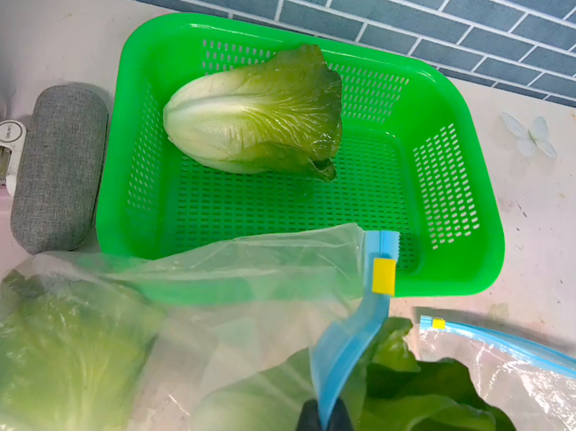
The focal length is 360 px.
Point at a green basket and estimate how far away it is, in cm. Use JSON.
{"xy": [411, 184], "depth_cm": 46.7}
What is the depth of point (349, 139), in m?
0.472
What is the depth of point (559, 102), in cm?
69.2
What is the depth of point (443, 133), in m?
0.423
